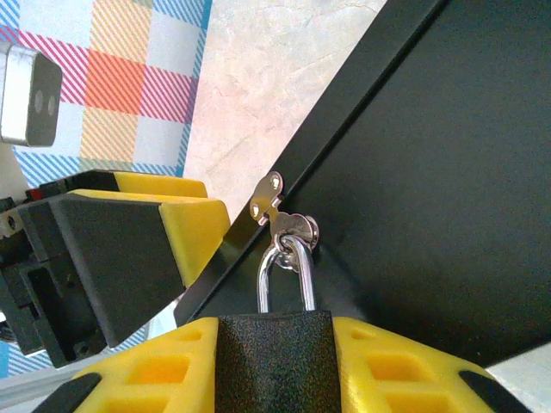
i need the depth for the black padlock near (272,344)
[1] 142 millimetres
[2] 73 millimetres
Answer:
2
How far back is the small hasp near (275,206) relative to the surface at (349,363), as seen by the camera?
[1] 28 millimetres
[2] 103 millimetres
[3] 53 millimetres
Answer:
3
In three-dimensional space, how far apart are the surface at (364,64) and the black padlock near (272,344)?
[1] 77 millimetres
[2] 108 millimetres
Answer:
1
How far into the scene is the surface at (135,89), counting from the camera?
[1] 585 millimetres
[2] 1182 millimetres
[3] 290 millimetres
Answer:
1
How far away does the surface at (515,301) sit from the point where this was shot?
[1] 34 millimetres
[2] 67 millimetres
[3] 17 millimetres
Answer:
2
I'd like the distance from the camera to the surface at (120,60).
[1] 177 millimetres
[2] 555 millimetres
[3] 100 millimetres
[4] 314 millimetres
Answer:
2
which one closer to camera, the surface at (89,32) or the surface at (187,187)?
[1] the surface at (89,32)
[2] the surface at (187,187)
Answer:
2
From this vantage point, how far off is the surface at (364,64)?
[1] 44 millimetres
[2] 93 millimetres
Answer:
2
